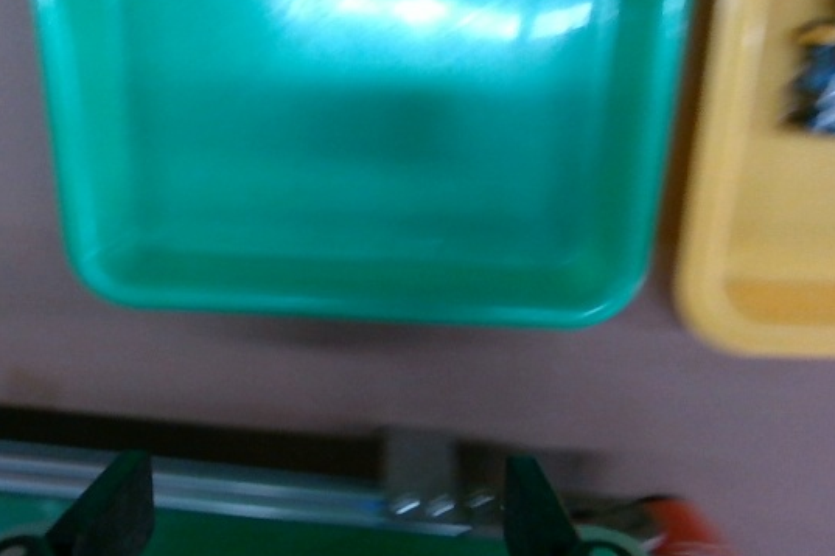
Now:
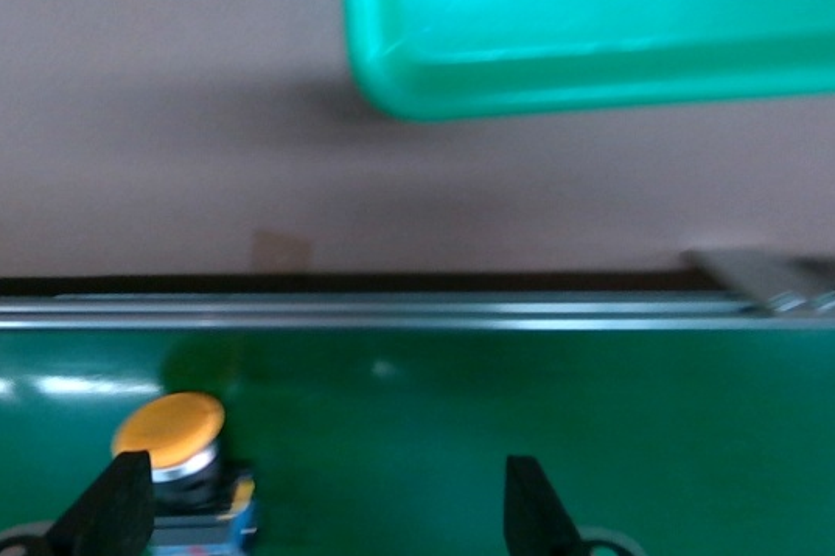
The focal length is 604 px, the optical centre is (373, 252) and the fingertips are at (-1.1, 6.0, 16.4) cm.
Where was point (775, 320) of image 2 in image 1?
[390, 521]
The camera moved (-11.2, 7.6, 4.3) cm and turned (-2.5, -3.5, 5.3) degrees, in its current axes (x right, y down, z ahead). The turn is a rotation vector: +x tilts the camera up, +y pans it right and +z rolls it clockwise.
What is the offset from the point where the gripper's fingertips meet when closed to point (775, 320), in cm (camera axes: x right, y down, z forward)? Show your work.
In image 1: (390, 521)
Lens distortion: small
With the camera's turn undone = (390, 521) rotated by (2.5, 3.5, -5.3) degrees = (450, 487)
Parallax in x = 450 - 775 = -325 px
Pixels from centre = 450 - 373 = 77 px
Depth = (focal length * move right - pixels from centre * move ahead) / parallax = (604 * (-11.2) - 77 * 4.3) / (-325) = (-6764.8 - 331.1) / (-325) = -7095.9 / (-325) = 21.8 cm
Right of the camera: about 14.7 cm
Down from the camera: about 2.5 cm
Offset = (right, down, depth) - fingertips = (14.7, 2.5, 21.8) - (-1.1, 6.0, 16.4) = (15.8, -3.5, 5.4) cm
Would closing now pinch that exact spot? no
